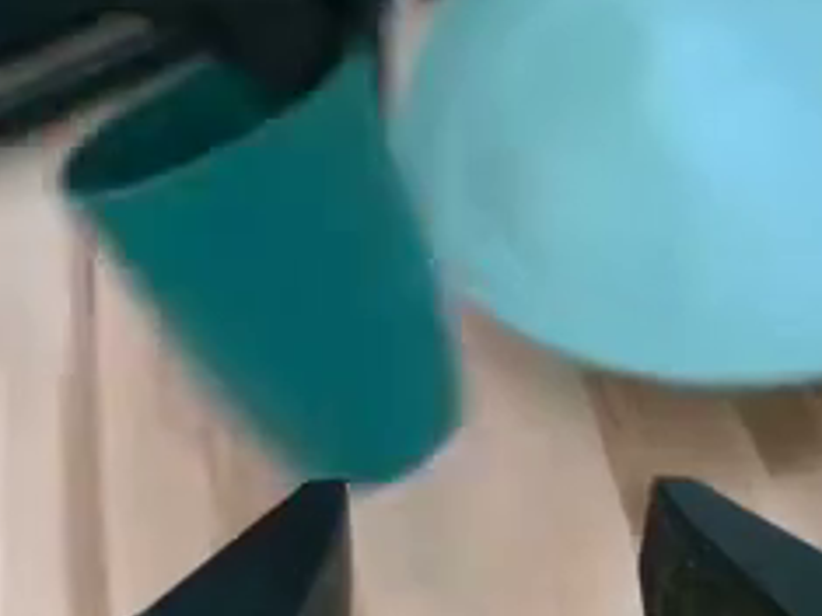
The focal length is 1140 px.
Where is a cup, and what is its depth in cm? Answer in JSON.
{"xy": [243, 194], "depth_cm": 23.3}
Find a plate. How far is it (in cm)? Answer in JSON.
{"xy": [792, 96], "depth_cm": 40.5}
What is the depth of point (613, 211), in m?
0.403
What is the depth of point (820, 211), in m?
0.376
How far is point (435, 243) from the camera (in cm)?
39.1
